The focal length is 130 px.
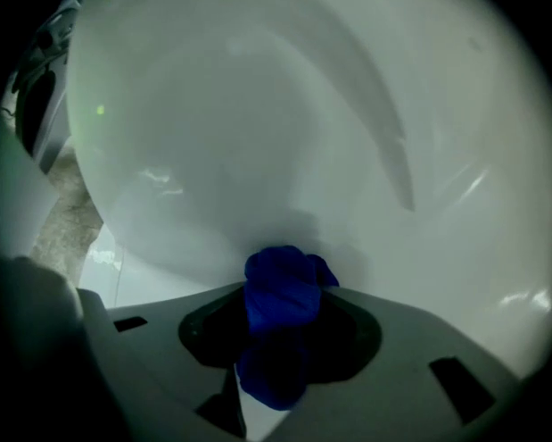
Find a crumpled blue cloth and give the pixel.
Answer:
(280, 292)

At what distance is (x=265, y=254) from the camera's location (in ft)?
0.282

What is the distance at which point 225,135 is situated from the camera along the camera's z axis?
0.252ft

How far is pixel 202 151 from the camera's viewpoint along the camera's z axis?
0.077m

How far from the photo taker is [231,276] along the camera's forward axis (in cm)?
9.3

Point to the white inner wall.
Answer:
[259,137]

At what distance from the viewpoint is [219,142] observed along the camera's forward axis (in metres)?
0.077
